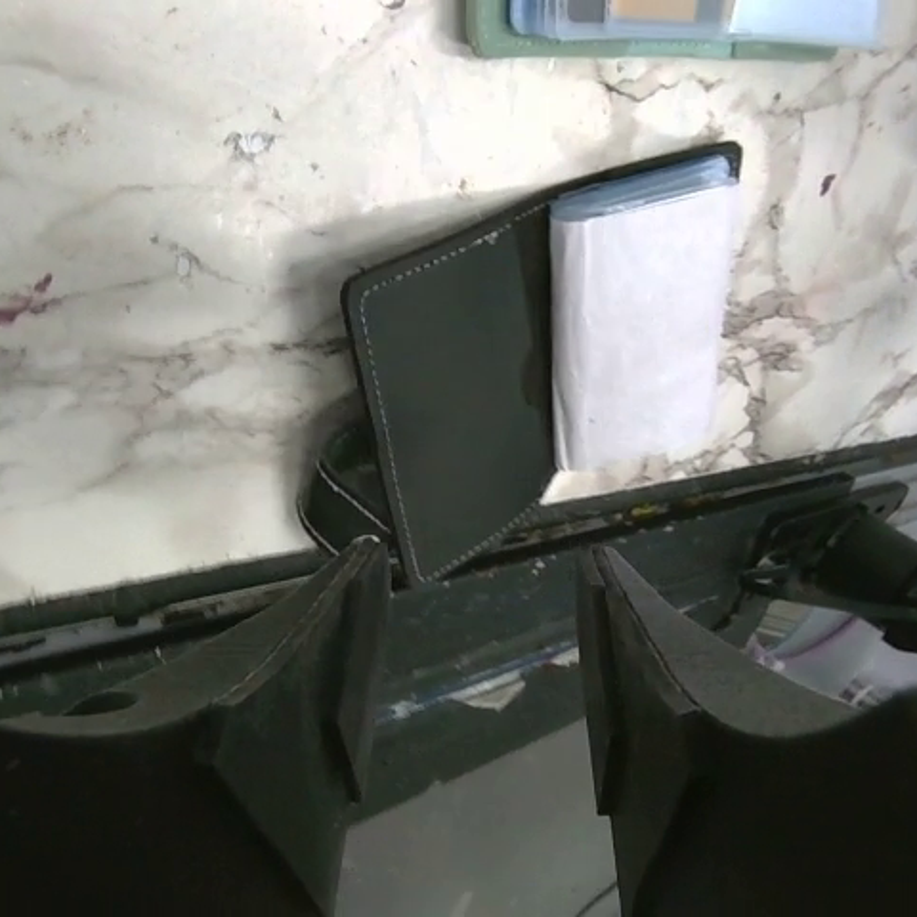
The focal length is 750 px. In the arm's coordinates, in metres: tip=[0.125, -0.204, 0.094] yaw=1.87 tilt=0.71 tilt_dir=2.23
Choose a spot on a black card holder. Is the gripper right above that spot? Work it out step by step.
Black card holder: pixel (447, 319)
Where the gripper would land: (296, 394)
Gap right in the image: about 0.039 m
Gap up in the image: about 0.016 m
Image right, in the arm's axes = (cos(yaw), sin(yaw)) = (cos(1.87), sin(1.87)) = (-0.295, 0.956)
Image up, in the arm's axes = (-sin(yaw), cos(yaw)) = (-0.956, -0.295)
Move = gap right * image right + gap up * image up = 0.039 * (-0.295, 0.956) + 0.016 * (-0.956, -0.295) = (-0.027, 0.033) m
New position = tip + move = (0.125, -0.204) + (-0.027, 0.033) = (0.098, -0.171) m
Length of the move = sqrt((-0.027)^2 + 0.033^2) = 0.043 m
Lined up (within 0.02 m)? 0.043 >= 0.02, so no
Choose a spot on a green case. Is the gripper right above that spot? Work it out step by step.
Green case: pixel (491, 37)
Where the gripper would land: (296, 394)
Gap right in the image: about 0.060 m
Gap up in the image: about 0.081 m
Image right, in the arm's axes = (cos(yaw), sin(yaw)) = (cos(1.87), sin(1.87)) = (-0.295, 0.956)
Image up, in the arm's axes = (-sin(yaw), cos(yaw)) = (-0.956, -0.295)
Move = gap right * image right + gap up * image up = 0.060 * (-0.295, 0.956) + 0.081 * (-0.956, -0.295) = (-0.095, 0.033) m
New position = tip + move = (0.125, -0.204) + (-0.095, 0.033) = (0.030, -0.171) m
Length of the move = sqrt((-0.095)^2 + 0.033^2) = 0.101 m
Lined up (within 0.02 m)? 0.101 >= 0.02, so no
